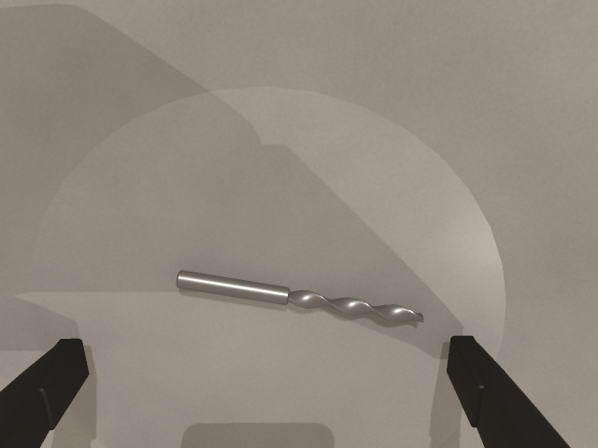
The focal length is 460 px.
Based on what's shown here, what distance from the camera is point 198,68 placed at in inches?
4.32

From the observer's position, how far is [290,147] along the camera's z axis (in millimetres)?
118

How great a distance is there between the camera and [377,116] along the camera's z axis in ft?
0.377

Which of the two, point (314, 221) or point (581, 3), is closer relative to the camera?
point (581, 3)

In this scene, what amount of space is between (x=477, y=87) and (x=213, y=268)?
82 mm

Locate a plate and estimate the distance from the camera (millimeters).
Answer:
(296, 194), 122 millimeters

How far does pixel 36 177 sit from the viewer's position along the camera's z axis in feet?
0.391

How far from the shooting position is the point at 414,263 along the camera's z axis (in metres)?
0.128

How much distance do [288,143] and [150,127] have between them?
35 mm

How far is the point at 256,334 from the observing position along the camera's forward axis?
0.136 meters

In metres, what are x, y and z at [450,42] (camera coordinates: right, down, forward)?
(0.034, -0.040, 0.102)

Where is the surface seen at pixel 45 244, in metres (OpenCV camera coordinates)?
(-0.070, 0.006, 0.127)

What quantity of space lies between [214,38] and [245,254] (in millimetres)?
55

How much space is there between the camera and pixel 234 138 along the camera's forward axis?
0.117m

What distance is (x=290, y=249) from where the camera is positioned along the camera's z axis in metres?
0.127

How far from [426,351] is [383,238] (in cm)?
3.9

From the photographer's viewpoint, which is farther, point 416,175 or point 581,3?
point 416,175

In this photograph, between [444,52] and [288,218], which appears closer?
[444,52]
